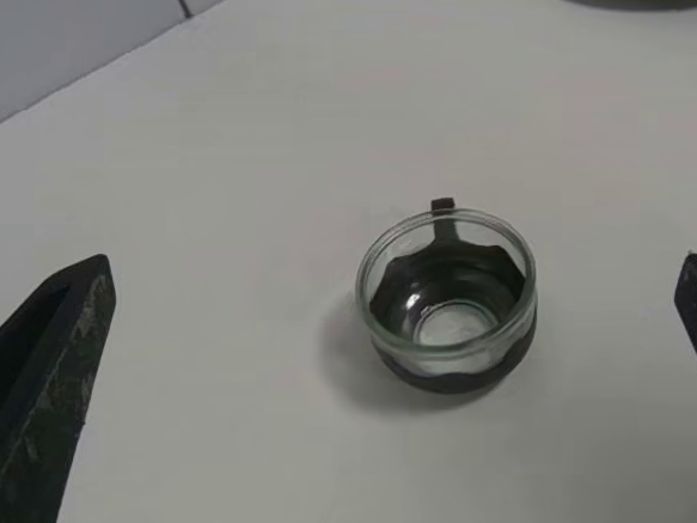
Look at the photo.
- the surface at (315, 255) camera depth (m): 0.42
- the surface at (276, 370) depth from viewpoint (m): 0.38
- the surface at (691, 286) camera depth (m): 0.12
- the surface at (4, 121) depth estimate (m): 0.56
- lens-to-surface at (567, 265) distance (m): 0.38
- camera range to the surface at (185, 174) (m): 0.48
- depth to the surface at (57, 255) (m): 0.46
